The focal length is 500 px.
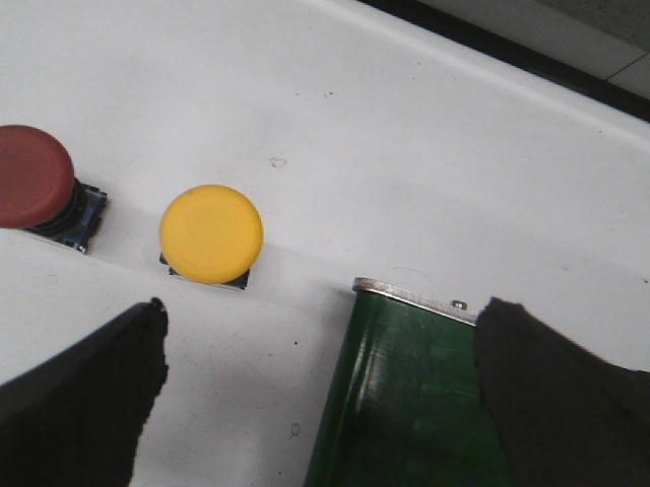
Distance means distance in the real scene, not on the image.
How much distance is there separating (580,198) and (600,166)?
0.028m

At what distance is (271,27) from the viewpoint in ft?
0.983

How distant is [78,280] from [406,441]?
6.75 inches

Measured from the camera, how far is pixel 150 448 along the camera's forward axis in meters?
0.240

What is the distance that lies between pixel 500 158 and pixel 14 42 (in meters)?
0.282

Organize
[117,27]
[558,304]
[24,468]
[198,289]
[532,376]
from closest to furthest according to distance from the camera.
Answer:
[24,468] → [532,376] → [198,289] → [117,27] → [558,304]

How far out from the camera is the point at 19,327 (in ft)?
0.782

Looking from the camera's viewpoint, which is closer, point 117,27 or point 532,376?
point 532,376

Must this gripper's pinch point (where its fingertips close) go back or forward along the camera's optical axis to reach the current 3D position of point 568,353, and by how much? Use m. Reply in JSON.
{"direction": "back", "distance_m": 0.027}

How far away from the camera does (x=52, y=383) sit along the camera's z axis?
0.075 meters

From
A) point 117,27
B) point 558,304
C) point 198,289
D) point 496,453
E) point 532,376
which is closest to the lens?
point 532,376

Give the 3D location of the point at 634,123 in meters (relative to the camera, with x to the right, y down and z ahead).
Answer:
(0.207, -0.067, 0.340)

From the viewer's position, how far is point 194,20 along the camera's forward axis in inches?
11.44

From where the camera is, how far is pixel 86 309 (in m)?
0.246

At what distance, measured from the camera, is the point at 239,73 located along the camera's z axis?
0.289 meters

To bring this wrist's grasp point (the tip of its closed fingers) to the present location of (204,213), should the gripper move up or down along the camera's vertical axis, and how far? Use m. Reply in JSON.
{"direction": "up", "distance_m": 0.037}

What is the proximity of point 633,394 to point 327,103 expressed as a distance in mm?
245

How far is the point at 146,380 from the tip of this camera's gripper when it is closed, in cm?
3.9

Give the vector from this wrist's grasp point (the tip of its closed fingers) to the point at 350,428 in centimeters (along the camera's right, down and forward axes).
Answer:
(1.0, 4.6, 7.6)

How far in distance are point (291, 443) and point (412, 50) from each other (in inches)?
9.42

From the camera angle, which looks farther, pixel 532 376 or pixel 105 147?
pixel 105 147

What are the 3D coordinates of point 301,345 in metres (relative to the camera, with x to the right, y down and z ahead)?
(-0.013, 0.065, 0.264)

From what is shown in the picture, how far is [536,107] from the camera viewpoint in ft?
1.070

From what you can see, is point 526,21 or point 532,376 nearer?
point 532,376

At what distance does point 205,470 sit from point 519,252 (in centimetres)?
21.0

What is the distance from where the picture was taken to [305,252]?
0.275 meters

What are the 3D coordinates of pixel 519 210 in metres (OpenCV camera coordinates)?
(0.118, -0.008, 0.308)
